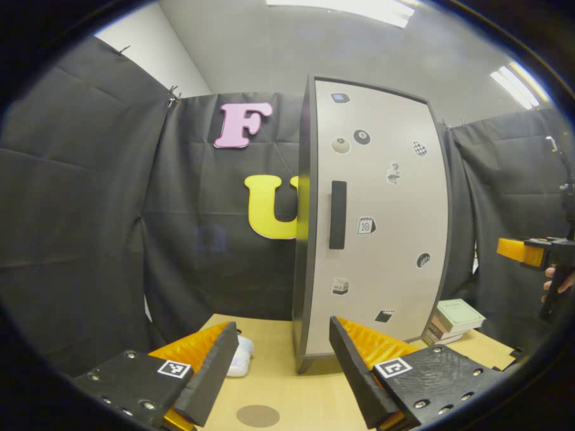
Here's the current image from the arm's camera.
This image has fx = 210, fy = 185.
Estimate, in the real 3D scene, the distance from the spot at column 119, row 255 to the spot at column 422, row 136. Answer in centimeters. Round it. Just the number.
126
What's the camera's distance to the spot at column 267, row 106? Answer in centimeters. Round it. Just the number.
103
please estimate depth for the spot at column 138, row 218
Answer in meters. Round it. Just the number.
0.82
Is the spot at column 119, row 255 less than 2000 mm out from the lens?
Yep
